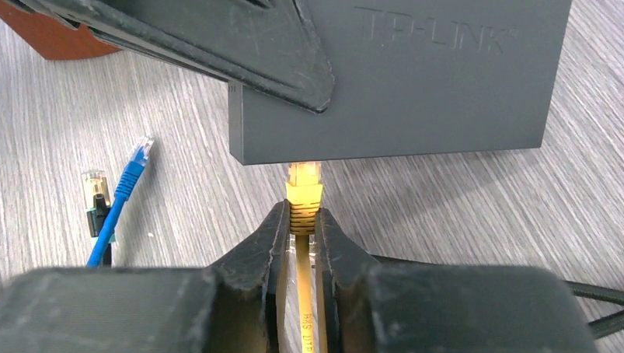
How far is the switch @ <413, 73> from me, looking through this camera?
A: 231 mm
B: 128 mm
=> B
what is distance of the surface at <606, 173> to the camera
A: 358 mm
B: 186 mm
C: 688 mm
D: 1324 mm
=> B
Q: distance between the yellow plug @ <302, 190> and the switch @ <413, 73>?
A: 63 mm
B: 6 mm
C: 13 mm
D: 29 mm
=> A
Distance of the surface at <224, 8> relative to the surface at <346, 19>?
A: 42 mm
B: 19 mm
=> A
